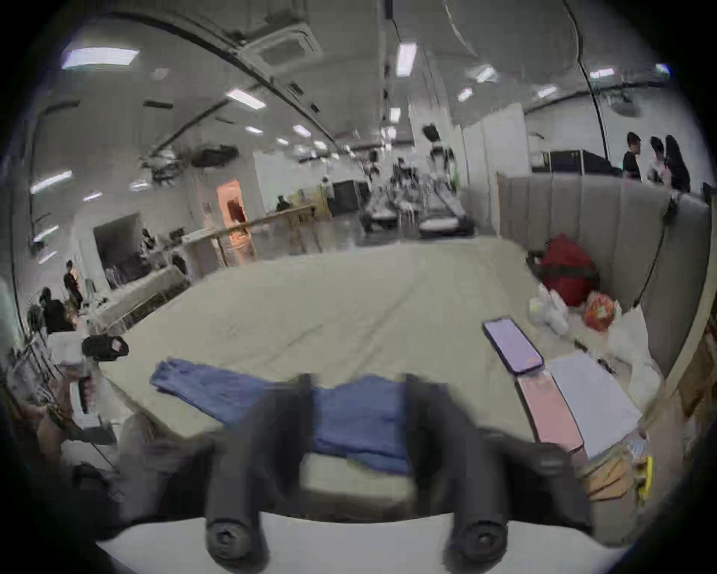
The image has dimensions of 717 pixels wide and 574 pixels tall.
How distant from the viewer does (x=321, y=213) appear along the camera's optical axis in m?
7.839

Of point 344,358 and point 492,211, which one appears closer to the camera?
point 344,358

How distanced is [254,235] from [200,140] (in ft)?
14.284

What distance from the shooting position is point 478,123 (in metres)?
2.255

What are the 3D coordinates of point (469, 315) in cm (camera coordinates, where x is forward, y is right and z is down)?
(47.3, 27.4, 6.9)

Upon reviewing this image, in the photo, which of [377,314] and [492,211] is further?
[492,211]

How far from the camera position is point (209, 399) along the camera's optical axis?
12.75 inches

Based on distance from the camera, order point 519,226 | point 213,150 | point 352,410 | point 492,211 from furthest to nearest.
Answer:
point 213,150 > point 492,211 > point 519,226 > point 352,410

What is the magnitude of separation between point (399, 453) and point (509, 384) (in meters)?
0.217

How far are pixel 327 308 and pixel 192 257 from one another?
8.920 ft

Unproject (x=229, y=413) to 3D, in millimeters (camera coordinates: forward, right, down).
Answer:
(297, -236, 231)

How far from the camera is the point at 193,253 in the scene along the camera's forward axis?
2.240m

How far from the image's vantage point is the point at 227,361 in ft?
1.470

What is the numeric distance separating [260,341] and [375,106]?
944.1 cm

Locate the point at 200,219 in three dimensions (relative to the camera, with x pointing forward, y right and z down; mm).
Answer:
(6081, -5764, -2485)

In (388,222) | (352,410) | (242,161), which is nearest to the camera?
(352,410)

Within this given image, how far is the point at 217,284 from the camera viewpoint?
116.2 centimetres

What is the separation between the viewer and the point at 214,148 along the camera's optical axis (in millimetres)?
4662

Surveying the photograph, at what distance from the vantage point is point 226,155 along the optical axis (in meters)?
5.173

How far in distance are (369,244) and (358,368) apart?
3045mm

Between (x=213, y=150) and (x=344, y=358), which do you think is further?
(x=213, y=150)

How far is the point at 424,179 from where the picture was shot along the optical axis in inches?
84.42

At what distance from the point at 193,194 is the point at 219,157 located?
5.820 feet
